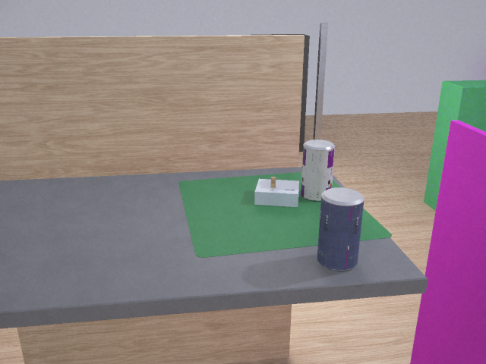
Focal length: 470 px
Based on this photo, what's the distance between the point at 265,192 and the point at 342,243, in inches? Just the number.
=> 11
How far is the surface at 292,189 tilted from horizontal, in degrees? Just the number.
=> 1
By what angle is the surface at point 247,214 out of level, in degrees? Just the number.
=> 0
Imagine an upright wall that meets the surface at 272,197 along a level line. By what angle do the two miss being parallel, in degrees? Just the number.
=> 0
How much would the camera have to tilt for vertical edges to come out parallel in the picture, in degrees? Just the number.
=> 21
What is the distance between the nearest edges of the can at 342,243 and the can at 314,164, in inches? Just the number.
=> 8
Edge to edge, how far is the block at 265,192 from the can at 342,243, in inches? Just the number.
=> 7
